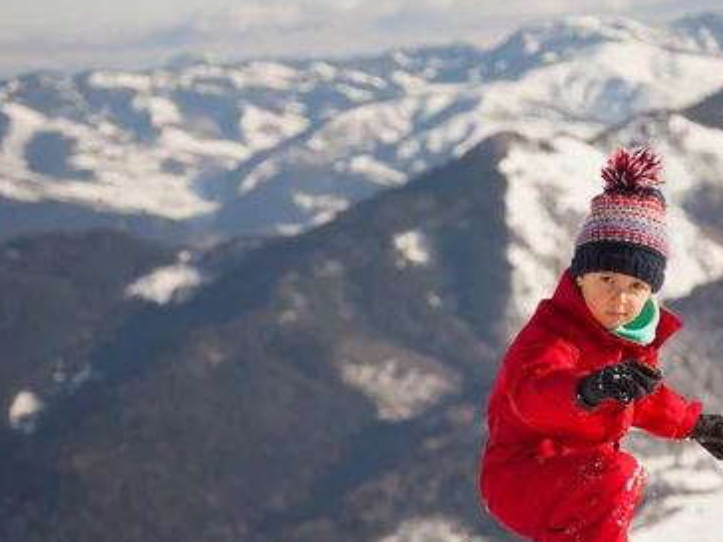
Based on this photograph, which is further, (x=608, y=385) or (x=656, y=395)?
(x=656, y=395)

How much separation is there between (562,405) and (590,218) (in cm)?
190

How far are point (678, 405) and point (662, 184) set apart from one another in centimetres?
181

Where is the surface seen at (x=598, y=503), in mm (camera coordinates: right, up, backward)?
(1771, -1734, -8551)

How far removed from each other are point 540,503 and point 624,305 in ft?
5.35

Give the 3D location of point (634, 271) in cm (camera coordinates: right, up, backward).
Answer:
(209, -1, -880)

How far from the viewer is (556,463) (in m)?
8.71

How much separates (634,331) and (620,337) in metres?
0.13

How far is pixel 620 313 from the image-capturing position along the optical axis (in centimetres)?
875

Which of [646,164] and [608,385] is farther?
[646,164]

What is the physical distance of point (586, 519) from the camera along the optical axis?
8.62 m

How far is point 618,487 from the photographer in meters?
8.52

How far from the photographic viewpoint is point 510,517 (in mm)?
8981

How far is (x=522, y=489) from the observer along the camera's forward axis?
8.82 meters

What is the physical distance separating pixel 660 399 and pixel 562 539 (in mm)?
1477

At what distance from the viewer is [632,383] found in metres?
7.52

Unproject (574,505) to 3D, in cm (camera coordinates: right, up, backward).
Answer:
(160, -176, -861)

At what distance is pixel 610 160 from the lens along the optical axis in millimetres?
9398

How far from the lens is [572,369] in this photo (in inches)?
323

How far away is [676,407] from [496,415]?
151 cm
